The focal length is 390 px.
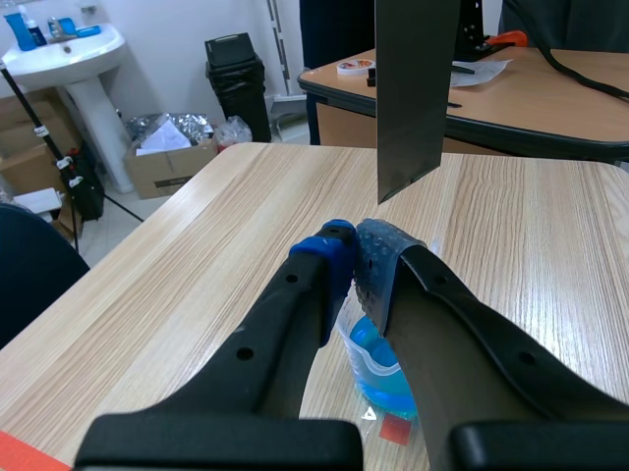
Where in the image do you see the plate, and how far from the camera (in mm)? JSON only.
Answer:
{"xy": [418, 88], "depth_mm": 147}

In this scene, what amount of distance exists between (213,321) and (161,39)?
2.240m

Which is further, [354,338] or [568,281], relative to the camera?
[568,281]

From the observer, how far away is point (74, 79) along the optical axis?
6.074 ft

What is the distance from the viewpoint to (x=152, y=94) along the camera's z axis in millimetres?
2238

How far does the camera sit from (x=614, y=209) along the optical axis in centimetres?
42.5

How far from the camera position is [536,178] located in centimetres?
49.1

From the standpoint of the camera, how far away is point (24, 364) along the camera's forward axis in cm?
36.5

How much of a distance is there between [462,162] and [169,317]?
1.409 ft

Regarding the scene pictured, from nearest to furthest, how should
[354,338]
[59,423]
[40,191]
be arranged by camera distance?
1. [354,338]
2. [59,423]
3. [40,191]

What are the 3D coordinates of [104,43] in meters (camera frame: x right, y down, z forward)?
(-1.085, -1.014, 1.946)

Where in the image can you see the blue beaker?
[378, 368]

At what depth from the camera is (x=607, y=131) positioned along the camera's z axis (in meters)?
0.515

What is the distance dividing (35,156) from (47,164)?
59 mm

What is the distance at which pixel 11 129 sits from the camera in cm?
193.5

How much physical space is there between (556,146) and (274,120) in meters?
2.183

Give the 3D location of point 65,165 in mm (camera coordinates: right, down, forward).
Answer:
(-1088, -332, 1649)

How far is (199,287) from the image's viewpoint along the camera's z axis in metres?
0.417

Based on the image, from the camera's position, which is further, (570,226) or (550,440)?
(570,226)
